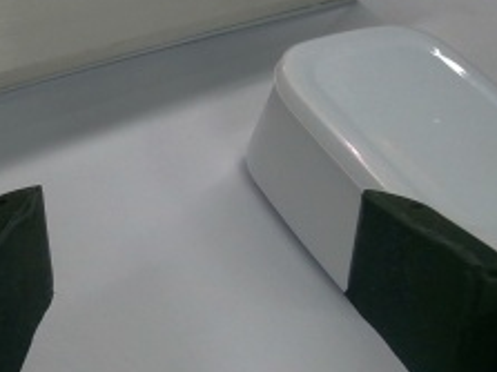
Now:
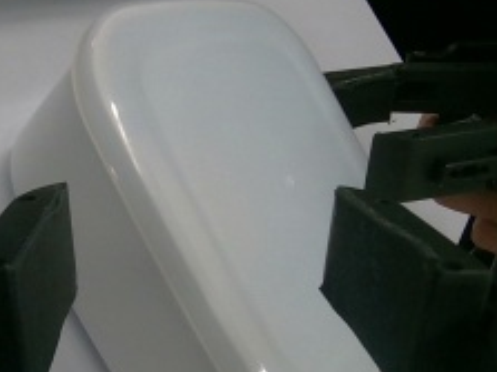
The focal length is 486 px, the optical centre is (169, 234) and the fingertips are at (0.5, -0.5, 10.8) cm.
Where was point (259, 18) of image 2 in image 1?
[400, 32]
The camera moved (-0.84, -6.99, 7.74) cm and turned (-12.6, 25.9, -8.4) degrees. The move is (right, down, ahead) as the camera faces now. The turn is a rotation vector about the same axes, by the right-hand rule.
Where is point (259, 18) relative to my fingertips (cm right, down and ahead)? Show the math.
In image 1: (400, 32)
Lens distortion: small
With the camera's turn undone = (400, 32) rotated by (12.6, -25.9, 8.4) degrees = (210, -53)
Parallax in y = -53 − 18 = -71 px
Pixels from centre = -53 − 234 = -287 px
Depth = (focal length × move down − pixels from centre × move ahead) / parallax = (486 × (-6.99) − (-287) × 7.74) / (-71) = (-3397.14 − (-2221.38)) / (-71) = -1175.76 / (-71) = 16.6 cm
Right of the camera = (x − centre x) × depth / focal length = (259 − 169) × 16.6 / 486 = 3.1 cm
Down from the camera = (y − centre y) × depth / focal length = (18 − 234) × 16.6 / 486 = -7.4 cm
Offset = (right, down, depth) − fingertips = (3.1, -7.4, 16.6) − (0.5, -0.5, 10.8) = (2.6, -6.9, 5.8) cm
Between the fingers? no
